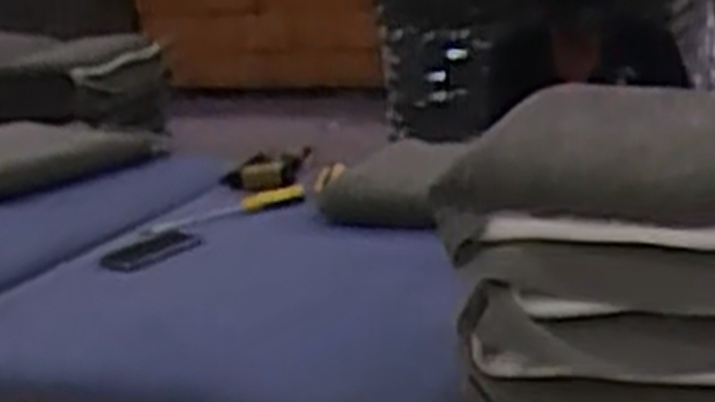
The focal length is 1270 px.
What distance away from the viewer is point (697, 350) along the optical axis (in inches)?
45.72

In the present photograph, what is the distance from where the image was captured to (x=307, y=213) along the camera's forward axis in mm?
2284

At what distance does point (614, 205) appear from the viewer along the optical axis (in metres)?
1.199

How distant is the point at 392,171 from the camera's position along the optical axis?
2.100 m

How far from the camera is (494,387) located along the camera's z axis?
48.86 inches

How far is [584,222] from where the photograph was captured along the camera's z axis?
1.209 meters

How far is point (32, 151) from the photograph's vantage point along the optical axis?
2870 millimetres

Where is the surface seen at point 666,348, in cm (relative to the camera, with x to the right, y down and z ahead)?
(29.2, 13.9, 116.9)

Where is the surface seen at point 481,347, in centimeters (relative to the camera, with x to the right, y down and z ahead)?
(12.1, 14.3, 123.9)

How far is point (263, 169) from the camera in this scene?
2.475 metres

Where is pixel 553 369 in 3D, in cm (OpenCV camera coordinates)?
(19.0, 16.3, 121.1)

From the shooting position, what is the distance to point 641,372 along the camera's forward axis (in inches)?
46.67
